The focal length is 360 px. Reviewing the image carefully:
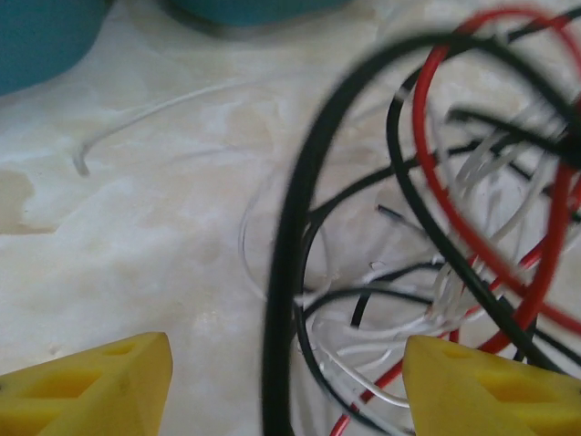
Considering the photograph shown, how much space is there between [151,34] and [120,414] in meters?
0.155

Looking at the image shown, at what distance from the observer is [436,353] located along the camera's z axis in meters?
0.079

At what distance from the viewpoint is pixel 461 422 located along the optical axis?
0.065 metres

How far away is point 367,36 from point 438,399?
0.200m

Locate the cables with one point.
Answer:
[288, 264]

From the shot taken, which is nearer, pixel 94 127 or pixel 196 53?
pixel 94 127

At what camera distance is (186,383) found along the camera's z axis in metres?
0.127

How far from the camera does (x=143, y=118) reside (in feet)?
0.486

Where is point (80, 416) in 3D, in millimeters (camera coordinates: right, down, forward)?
(-33, 31, 55)

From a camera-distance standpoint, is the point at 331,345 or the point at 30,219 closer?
the point at 30,219

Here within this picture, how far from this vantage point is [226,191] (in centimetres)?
15.3

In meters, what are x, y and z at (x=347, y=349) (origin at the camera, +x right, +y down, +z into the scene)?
(0.023, 0.055, 0.148)

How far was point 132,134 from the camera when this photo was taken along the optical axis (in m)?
0.144

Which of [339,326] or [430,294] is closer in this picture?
[339,326]

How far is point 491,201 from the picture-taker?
209 millimetres

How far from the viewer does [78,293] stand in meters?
0.122

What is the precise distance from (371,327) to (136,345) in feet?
0.352

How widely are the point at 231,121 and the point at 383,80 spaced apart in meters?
0.097
